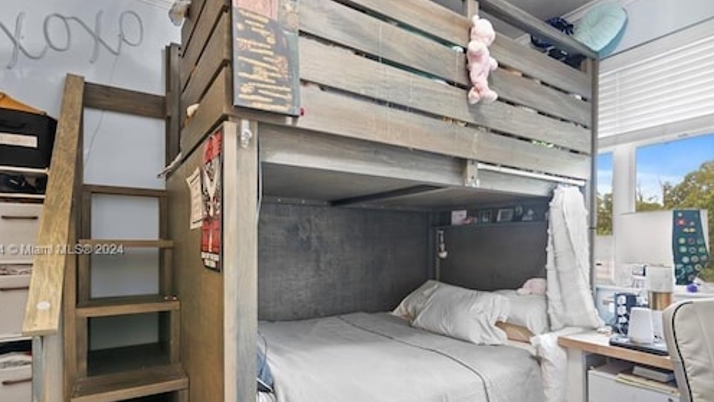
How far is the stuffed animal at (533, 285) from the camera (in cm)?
267.4
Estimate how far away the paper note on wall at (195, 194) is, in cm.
164.2
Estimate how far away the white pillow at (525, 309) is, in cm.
246.7
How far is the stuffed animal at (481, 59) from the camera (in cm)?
182.1
